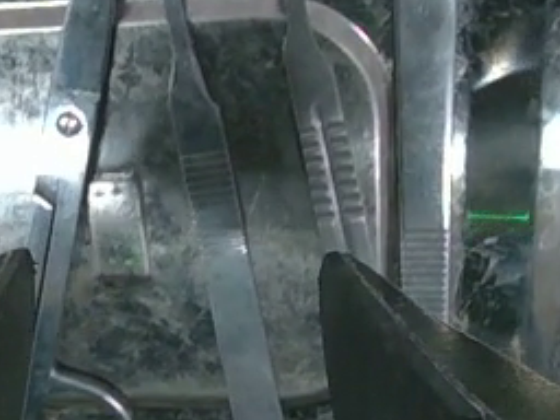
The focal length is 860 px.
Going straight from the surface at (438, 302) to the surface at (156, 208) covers 6.1 centimetres.
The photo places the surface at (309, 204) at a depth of 17.3 centimetres.
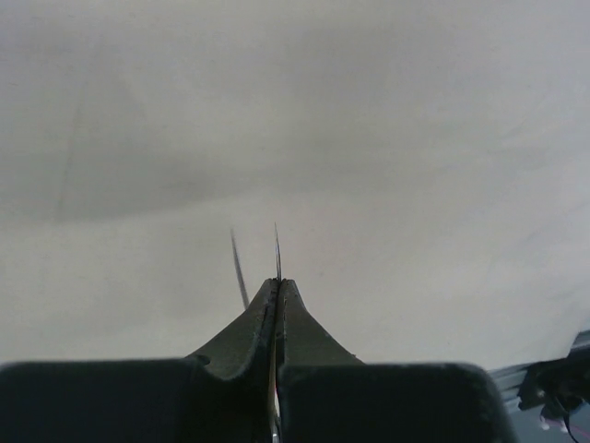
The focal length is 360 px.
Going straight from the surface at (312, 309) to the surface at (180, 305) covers 9.2 centimetres.
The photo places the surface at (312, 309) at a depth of 25.9 centimetres.
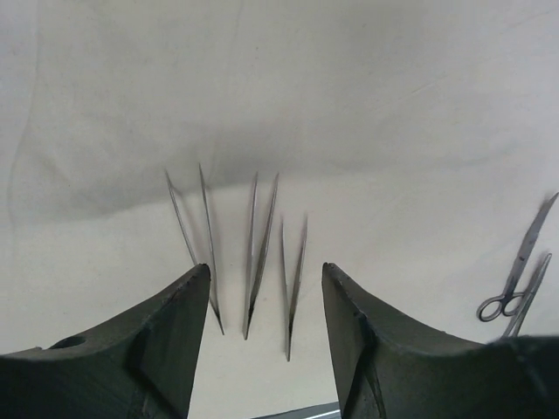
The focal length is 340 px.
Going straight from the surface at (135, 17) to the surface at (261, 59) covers 5.9 centimetres.
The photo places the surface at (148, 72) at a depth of 16.2 centimetres.
